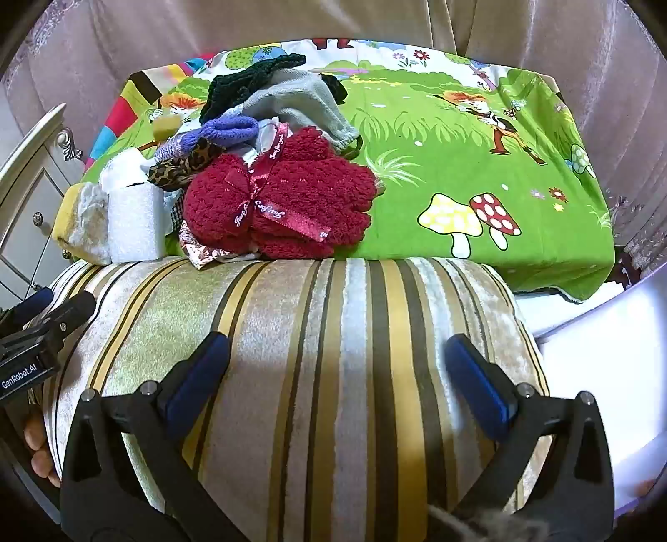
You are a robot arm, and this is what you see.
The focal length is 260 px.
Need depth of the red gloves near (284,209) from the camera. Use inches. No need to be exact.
6 in.

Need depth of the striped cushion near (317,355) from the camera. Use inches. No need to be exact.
4 in.

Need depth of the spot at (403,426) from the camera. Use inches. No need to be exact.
3 in.

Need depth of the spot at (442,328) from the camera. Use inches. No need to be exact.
5 in.

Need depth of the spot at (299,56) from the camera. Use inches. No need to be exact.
7 in.

